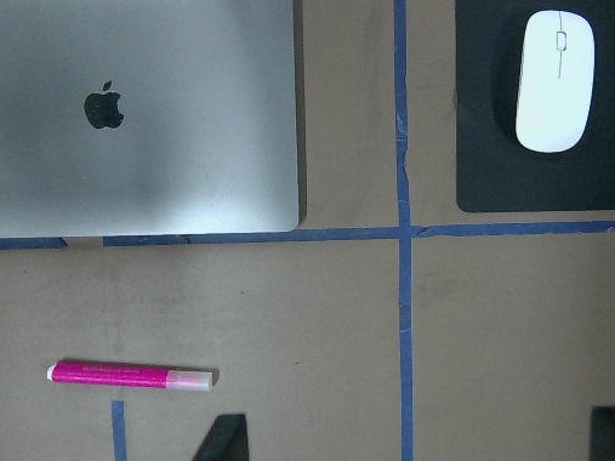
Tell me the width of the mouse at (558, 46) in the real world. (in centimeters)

It's about 6 centimeters across.

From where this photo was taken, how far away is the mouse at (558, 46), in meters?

0.44 meters or so.

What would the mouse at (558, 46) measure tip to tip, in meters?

Around 0.11 meters long.

